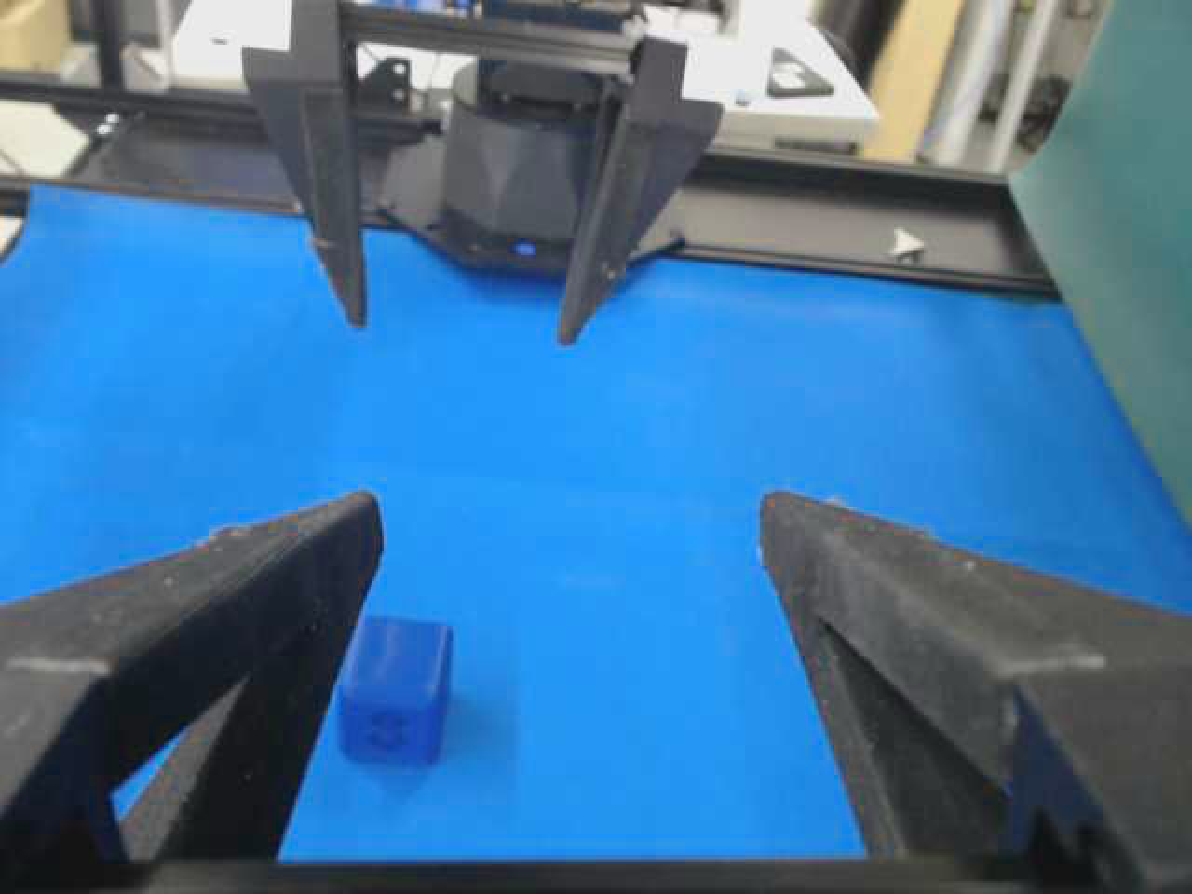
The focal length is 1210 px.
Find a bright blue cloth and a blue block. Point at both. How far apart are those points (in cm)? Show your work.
Bright blue cloth: pixel (568, 492), depth ≈ 60.6 cm
Blue block: pixel (395, 684), depth ≈ 43.3 cm
Difference across the image ≈ 8.7 cm
Depth difference = 60.6 − 43.3 = 17.3 cm
Distance = √(difference across the image² + depth difference²) = √(8.7² + 17.3²) = 19.4 cm
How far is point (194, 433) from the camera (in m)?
0.606
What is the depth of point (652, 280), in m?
0.772
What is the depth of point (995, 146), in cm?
230.3
